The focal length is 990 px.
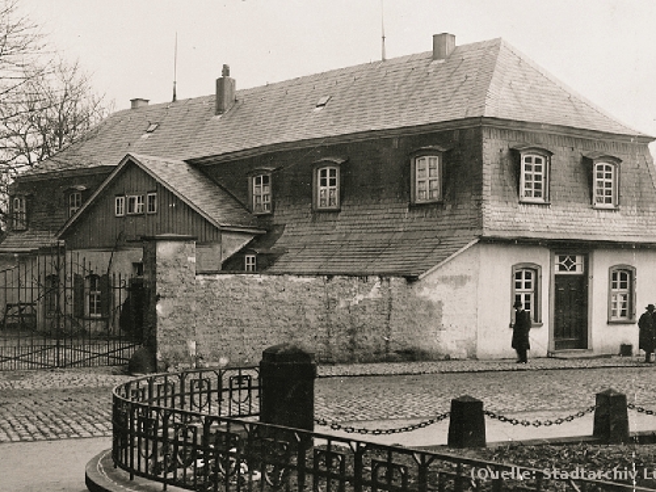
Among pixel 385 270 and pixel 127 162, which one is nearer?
pixel 385 270

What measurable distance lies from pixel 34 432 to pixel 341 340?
39.0 feet

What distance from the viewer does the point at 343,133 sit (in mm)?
29849

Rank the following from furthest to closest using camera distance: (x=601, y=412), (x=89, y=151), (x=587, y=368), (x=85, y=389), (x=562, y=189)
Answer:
(x=89, y=151) → (x=562, y=189) → (x=587, y=368) → (x=85, y=389) → (x=601, y=412)

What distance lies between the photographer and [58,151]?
44.0m

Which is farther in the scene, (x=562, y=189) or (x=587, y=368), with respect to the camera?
(x=562, y=189)

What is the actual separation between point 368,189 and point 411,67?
4.87 meters

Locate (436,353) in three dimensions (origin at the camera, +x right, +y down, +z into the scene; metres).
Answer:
(2.66, 2.64, 24.31)

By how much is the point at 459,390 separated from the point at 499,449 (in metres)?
7.26

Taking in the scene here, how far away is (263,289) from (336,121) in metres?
10.5

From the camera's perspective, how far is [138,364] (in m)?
19.4

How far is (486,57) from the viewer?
96.5 feet

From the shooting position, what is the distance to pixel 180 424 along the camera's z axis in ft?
25.6

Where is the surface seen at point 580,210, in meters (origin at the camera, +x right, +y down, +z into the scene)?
(7.13, -1.00, 27.99)

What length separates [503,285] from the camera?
85.4ft

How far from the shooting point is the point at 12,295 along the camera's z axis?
39.1m

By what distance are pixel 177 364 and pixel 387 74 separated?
15457 millimetres

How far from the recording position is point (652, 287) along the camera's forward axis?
28.7m

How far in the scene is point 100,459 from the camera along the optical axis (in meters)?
9.25

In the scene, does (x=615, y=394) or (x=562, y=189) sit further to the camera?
(x=562, y=189)

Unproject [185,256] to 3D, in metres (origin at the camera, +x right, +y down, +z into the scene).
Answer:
(-2.88, 0.21, 20.01)

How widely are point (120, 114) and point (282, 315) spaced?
24.2 meters

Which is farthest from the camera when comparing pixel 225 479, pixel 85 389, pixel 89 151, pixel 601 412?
pixel 89 151
